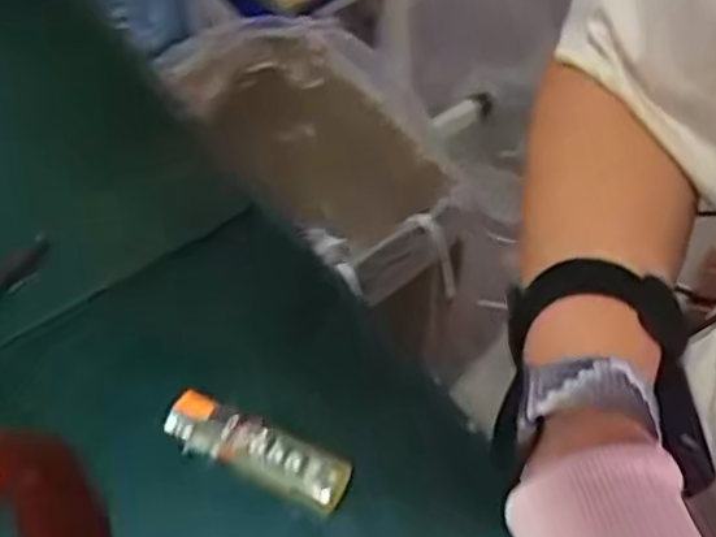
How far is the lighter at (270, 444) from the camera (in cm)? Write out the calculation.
Edge pixels: (169, 410), (347, 491)
Actual span ≈ 8.7 cm
Apparent span = √((347 - 169)² + (491 - 410)²) = 196 px
Focal length ≈ 840 px
Distance from the camera = focal length · actual span / apparent span = 840 · 8.7 / 196 = 37.3 cm
